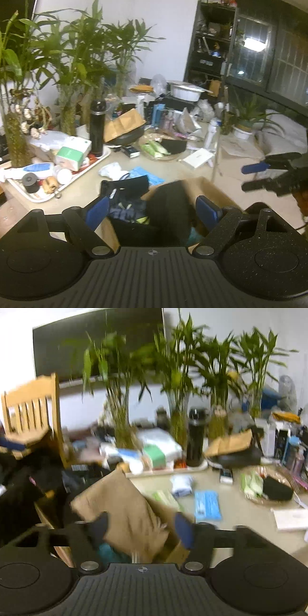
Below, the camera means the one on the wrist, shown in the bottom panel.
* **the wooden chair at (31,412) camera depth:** 73.2 cm.
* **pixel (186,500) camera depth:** 52.7 cm.
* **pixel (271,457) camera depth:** 72.5 cm.
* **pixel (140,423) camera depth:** 111.9 cm.
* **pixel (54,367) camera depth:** 94.0 cm.
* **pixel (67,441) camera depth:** 109.3 cm.
